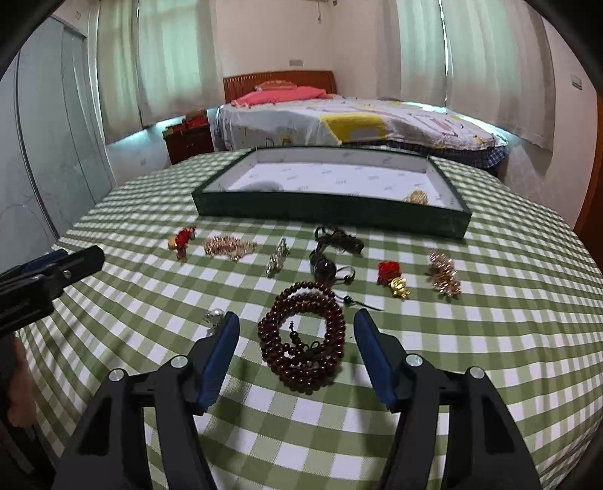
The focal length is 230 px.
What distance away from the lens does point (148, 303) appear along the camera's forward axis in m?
0.18

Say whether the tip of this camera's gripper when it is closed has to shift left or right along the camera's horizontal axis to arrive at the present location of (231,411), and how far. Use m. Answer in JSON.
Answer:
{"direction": "left", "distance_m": 0.038}

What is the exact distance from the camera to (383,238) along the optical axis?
0.720 feet

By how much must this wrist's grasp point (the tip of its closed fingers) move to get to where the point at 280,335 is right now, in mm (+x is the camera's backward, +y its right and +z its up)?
(-20, -11, -15)

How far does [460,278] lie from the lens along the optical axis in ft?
0.55

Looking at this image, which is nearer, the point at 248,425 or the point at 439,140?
the point at 248,425

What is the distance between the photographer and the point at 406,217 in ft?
0.69

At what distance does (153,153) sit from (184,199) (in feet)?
7.76

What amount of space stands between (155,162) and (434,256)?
106.67 inches

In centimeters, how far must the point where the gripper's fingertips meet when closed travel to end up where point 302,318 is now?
2.9

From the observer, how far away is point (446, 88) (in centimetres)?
110.5

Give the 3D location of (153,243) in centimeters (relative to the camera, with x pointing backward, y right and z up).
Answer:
(-25.2, -17.9, 2.0)

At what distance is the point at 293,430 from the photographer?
99 mm

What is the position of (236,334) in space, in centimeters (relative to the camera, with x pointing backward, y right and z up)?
(-10.8, -2.9, -3.8)

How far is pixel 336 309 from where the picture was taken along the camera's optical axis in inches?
5.87

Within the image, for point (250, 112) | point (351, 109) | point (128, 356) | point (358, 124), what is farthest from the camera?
point (250, 112)

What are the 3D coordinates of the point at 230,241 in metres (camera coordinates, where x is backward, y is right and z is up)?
(-0.231, -0.066, 0.018)

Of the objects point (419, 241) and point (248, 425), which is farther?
point (419, 241)

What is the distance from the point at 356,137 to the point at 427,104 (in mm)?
1431

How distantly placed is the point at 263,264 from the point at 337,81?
3.06 m

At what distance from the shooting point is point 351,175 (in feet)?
1.13

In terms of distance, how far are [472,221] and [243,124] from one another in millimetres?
1325

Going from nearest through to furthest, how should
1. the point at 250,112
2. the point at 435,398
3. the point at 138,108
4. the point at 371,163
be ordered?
1. the point at 435,398
2. the point at 371,163
3. the point at 250,112
4. the point at 138,108

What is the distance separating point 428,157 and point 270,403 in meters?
0.42

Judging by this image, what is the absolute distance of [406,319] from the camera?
14.7 cm

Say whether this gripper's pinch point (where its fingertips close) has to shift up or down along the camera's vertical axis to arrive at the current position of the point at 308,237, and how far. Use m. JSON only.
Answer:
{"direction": "up", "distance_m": 0.058}

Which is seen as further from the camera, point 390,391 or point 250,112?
point 250,112
